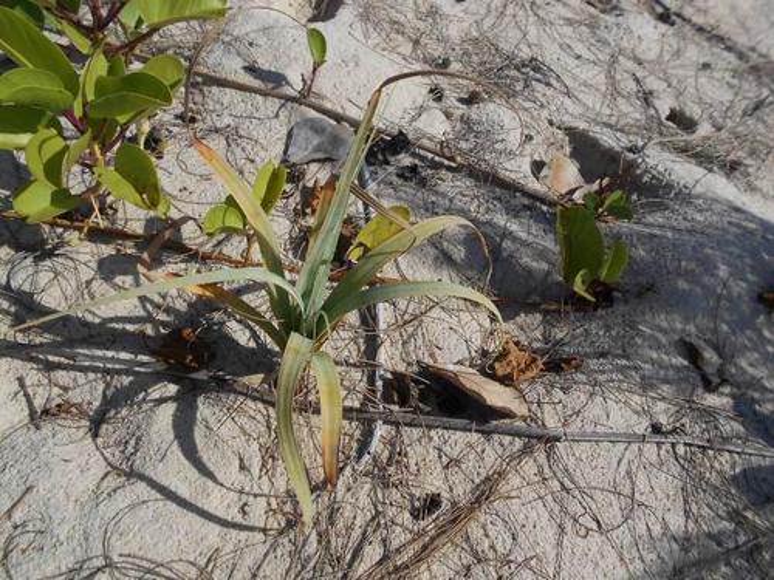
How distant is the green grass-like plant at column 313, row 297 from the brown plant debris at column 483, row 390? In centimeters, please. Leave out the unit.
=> 15.6
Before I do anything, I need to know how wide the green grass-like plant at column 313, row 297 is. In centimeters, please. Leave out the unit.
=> 33.6
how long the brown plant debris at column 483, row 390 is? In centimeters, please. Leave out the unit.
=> 8.9
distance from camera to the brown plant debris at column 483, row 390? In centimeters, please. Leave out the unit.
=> 78.1
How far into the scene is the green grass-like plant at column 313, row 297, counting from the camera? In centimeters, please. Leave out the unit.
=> 72.3
